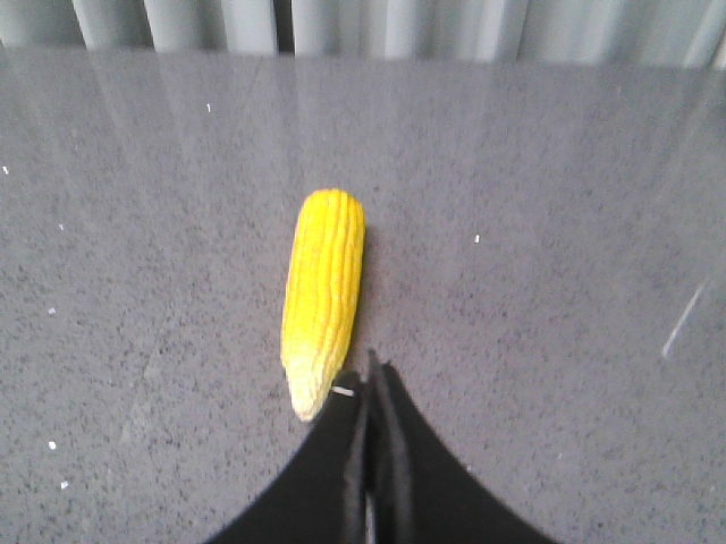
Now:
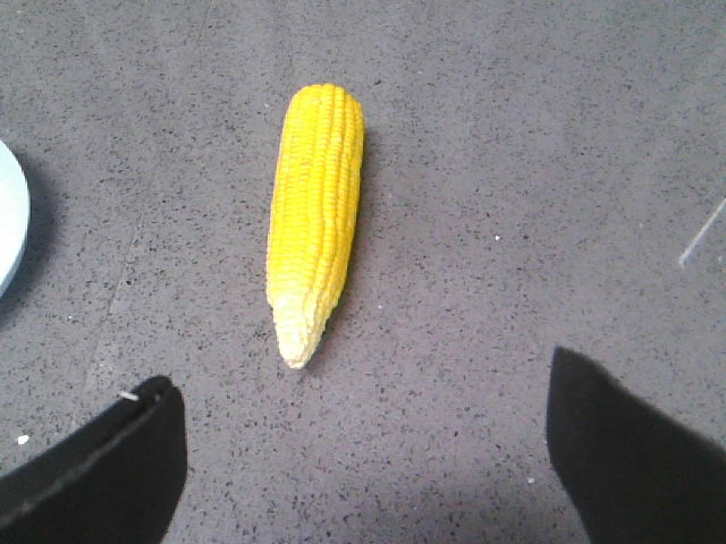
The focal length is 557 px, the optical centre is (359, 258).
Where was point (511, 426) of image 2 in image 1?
[495, 475]
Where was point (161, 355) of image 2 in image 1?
[187, 413]
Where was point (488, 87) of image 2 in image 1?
[469, 193]
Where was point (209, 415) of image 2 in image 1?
[228, 464]
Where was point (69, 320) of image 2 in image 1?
[109, 383]
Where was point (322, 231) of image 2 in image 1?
[330, 304]
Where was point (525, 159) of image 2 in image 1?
[502, 250]
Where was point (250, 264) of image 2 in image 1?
[265, 336]
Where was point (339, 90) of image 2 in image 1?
[344, 194]
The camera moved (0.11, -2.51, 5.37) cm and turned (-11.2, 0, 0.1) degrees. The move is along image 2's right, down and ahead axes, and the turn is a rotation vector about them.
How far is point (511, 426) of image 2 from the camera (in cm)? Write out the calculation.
Match in image 1: (495, 475)
Lens distortion: small
Corrected for the turn = (495, 475) rotated by (11.2, 0, -0.1) degrees = (488, 357)
Parallax in y = 357 - 426 = -69 px
Pixels from centre = 357 - 258 = 99 px
Depth = (focal length * move down - pixels from centre * move ahead) / parallax = (557 * (-2.51) - 99 * 5.37) / (-69) = (-1398.07 - 531.63) / (-69) = -1929.7 / (-69) = 28.0 cm
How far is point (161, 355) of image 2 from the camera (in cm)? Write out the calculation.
Match in image 1: (187, 413)
Lens distortion: small
Corrected for the turn = (187, 413) rotated by (11.2, 0, -0.1) degrees = (193, 301)
Parallax in y = 301 - 355 = -54 px
Pixels from centre = 301 - 258 = 43 px
Depth = (focal length * move down - pixels from centre * move ahead) / parallax = (557 * (-2.51) - 43 * 5.37) / (-54) = (-1398.07 - 230.91) / (-54) = -1628.98 / (-54) = 30.2 cm
